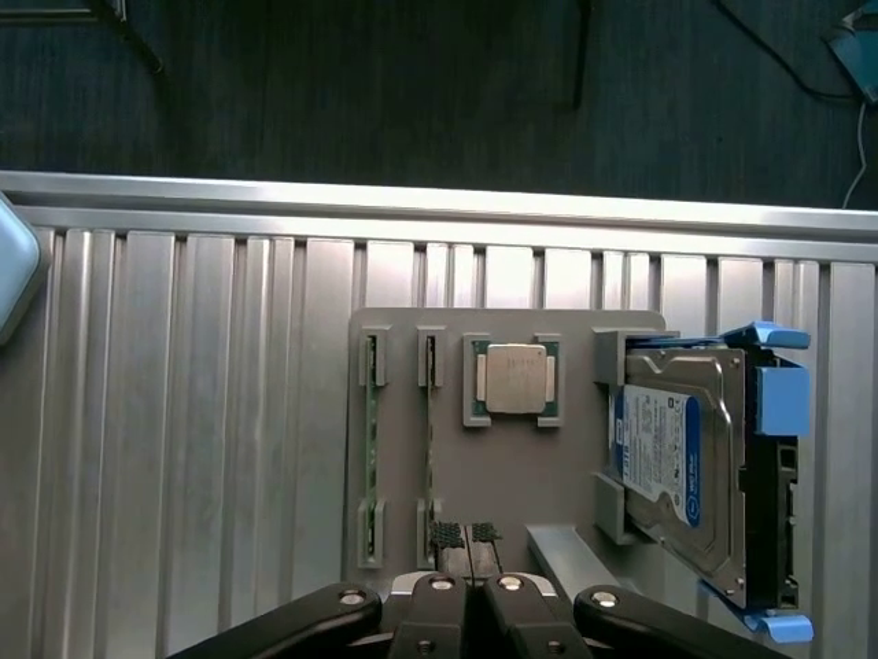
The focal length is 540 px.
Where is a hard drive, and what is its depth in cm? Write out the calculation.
Pixel: (708, 483)
Endpoints: (703, 346), (703, 580)
Size in the image = 580 - 346 = 234 px
True size: about 10.1 cm
Distance = focal length * true size / size in the image = 540 * 10.1 / 234 = 23.3 cm
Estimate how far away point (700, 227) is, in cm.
37.1
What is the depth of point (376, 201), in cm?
36.1
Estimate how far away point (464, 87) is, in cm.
123.1
